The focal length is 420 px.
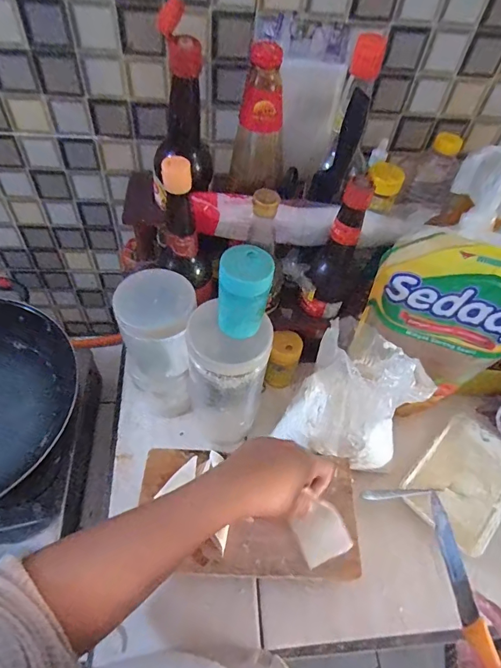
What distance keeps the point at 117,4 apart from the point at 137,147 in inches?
6.23

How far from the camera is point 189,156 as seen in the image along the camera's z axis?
0.493m

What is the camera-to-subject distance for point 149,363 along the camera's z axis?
52.9cm

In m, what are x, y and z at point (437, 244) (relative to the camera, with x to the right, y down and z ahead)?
(0.196, -0.093, 0.440)

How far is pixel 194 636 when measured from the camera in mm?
455

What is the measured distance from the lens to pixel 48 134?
1.814 ft

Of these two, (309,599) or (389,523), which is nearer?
(309,599)

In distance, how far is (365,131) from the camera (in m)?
0.564

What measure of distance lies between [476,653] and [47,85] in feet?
2.341

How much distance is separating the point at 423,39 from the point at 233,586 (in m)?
0.672

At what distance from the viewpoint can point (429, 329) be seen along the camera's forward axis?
495mm

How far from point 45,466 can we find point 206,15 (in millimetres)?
618

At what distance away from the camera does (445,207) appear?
1.839ft

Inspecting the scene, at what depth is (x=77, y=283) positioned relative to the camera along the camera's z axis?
2.540 feet

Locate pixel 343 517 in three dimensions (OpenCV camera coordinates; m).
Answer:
(0.105, 0.207, 0.473)

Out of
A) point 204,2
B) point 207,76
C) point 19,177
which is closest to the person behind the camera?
point 204,2

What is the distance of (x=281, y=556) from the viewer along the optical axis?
1.483 ft

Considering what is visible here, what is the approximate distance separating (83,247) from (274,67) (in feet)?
1.437

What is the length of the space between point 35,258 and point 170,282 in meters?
0.395

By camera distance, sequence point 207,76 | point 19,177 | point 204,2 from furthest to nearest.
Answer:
point 19,177
point 207,76
point 204,2

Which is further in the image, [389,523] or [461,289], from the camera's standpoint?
[389,523]

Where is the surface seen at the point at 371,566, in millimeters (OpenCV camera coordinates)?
(148, 285, 514)
